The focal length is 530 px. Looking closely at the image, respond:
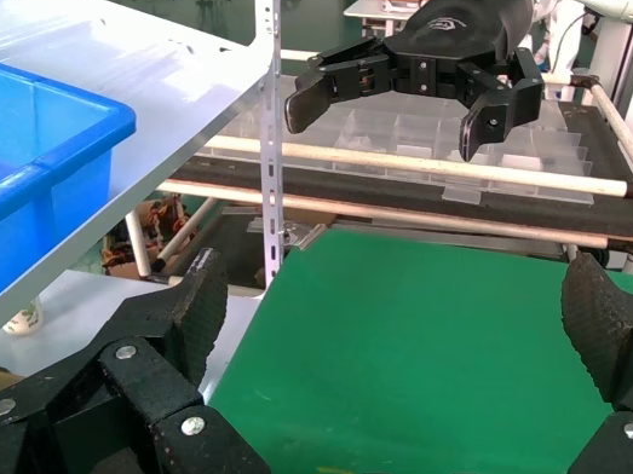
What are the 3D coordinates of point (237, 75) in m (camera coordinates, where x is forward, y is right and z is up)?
(0.564, -0.081, 0.170)

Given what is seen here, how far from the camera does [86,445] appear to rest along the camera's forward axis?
0.346ft

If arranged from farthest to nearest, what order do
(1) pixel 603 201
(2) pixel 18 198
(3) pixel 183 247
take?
(3) pixel 183 247
(1) pixel 603 201
(2) pixel 18 198

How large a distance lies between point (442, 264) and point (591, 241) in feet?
1.207

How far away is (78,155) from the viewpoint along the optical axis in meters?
0.315

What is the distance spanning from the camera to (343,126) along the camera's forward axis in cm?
120.6

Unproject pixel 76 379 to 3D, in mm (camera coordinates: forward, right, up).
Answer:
(107, -46, -28)

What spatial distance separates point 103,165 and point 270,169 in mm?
370

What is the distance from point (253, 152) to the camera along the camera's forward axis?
1.104 meters

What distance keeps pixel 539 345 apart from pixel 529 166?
0.480m

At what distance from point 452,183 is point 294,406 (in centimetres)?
62.3

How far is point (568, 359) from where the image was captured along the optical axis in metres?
0.620

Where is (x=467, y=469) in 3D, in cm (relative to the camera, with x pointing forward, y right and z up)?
(50.3, 14.9, -23.0)

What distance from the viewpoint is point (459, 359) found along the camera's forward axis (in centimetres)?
62.4

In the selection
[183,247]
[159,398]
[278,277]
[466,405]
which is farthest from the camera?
[183,247]

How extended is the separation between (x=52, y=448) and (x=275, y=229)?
0.671 meters

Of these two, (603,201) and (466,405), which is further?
(603,201)

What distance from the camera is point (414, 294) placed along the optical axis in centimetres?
72.4

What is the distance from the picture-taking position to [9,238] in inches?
11.48

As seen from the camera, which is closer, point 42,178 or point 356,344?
point 42,178

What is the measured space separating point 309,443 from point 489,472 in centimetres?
18.1

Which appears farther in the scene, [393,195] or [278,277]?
[393,195]

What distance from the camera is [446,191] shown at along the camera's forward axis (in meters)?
1.028
